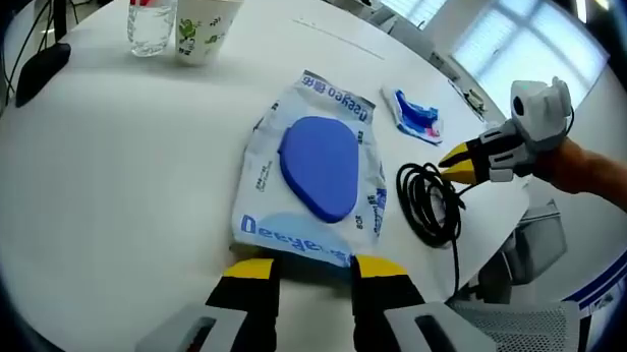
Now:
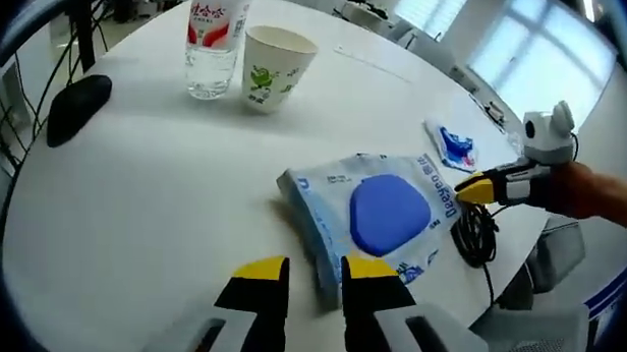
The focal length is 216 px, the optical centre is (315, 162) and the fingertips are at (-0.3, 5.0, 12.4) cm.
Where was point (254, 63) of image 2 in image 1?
[182, 17]
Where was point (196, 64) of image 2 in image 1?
[136, 23]
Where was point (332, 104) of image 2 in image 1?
[271, 61]
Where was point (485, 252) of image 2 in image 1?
[447, 231]
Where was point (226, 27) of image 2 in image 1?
out of view
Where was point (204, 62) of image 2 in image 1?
[142, 21]
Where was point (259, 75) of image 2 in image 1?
[184, 27]
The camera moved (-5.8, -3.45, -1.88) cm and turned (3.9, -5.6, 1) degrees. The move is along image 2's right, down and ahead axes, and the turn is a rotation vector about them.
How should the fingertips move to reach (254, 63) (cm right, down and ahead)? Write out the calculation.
Match in image 1: (182, 17)
Lens distortion: too large to triangulate
Depth ≈ 17.8 cm
Right of the camera ≈ -5.6 cm
Down from the camera ≈ -9.2 cm
Offset = (right, down, depth) - fingertips = (-5.6, -9.2, 17.8) - (-0.3, 5.0, 12.4) = (-5.3, -14.2, 5.4) cm
Would the fingertips close on that exact spot? no
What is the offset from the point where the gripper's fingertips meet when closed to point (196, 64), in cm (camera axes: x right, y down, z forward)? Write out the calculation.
Match in image 1: (136, 23)
Lens distortion: too large to triangulate
Depth ≈ 17.1 cm
Right of the camera ≈ -11.6 cm
Down from the camera ≈ -9.6 cm
Offset = (right, down, depth) - fingertips = (-11.6, -9.6, 17.1) - (-0.3, 5.0, 12.4) = (-11.3, -14.6, 4.7) cm
Would the fingertips close on that exact spot? no
